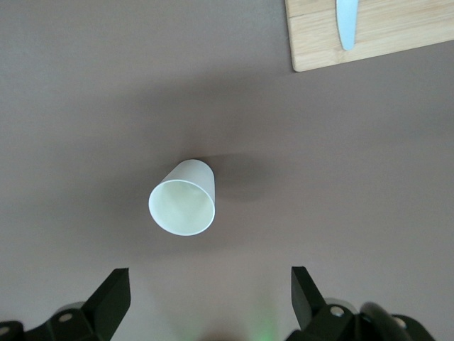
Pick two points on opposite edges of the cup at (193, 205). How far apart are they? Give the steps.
Real size ≈ 7.4 cm
Opposite edges: (165, 177), (211, 223)
Apparent size = √((211 - 165)² + (223 - 177)²) = 65 px
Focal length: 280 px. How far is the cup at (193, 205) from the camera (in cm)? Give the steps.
Depth = focal length × real size / apparent size = 280 × 7.4 / 65 = 31.9 cm
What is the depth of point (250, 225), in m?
0.413
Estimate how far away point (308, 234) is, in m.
0.413
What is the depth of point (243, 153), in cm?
36.4
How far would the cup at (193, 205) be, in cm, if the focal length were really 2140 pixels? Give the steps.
Depth = focal length × real size / apparent size = 2140 × 7.4 / 65 = 243.6 cm
